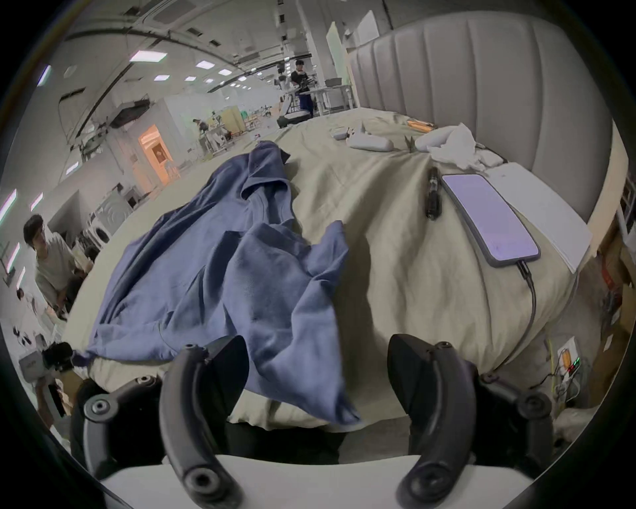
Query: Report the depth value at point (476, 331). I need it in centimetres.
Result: 10.5 centimetres.
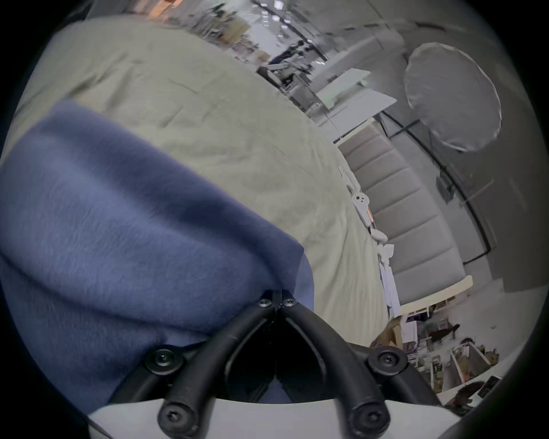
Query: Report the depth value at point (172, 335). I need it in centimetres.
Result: 6.5 centimetres.
